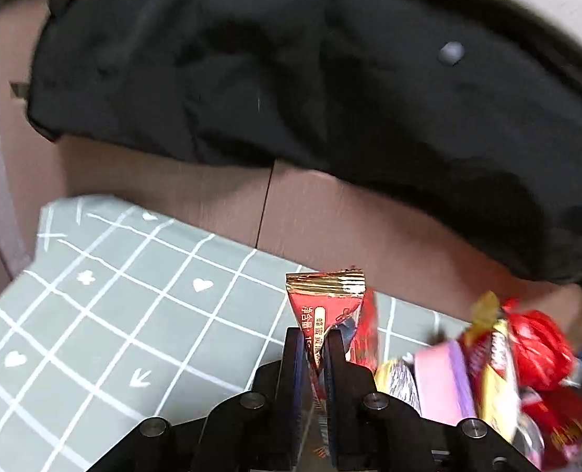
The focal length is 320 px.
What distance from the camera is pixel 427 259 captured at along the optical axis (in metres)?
0.270

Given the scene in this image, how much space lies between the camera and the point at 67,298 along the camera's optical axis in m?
0.215

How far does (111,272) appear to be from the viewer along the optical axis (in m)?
0.247

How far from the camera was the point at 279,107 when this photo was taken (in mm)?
227

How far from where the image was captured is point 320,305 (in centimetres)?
12.3

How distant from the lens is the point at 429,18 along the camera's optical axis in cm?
16.0

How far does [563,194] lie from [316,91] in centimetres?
19.1

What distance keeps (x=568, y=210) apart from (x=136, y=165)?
392 millimetres

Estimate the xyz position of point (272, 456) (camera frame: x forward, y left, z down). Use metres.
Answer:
(0.064, 0.005, 0.053)

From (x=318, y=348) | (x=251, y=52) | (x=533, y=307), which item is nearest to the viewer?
(x=318, y=348)

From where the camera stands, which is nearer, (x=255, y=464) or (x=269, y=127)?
(x=255, y=464)

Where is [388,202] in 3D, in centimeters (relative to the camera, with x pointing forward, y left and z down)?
(25.5, -8.0, -2.8)

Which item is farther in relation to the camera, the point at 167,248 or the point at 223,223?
the point at 223,223

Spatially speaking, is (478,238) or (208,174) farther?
(208,174)

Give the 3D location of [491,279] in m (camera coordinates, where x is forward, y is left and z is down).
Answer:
(0.259, -0.188, 0.039)

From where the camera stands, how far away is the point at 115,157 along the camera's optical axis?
0.311 m

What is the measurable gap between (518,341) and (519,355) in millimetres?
12

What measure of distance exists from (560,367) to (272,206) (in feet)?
0.952

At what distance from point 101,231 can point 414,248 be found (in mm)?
300

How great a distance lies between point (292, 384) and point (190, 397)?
13.3cm

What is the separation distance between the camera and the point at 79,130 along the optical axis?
23.8 centimetres

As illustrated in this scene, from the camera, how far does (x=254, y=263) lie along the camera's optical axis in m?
0.293

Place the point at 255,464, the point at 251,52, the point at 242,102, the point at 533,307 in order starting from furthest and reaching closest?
the point at 533,307, the point at 242,102, the point at 251,52, the point at 255,464
